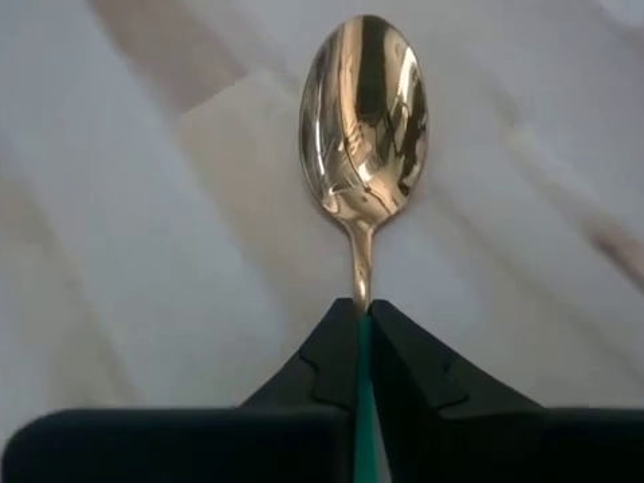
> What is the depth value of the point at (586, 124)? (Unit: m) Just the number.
0.108
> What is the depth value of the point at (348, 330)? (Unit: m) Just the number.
0.085
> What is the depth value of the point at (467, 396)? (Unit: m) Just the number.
0.060
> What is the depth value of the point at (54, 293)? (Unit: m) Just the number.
0.110
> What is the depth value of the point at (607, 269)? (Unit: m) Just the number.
0.099
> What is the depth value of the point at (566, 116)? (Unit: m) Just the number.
0.109
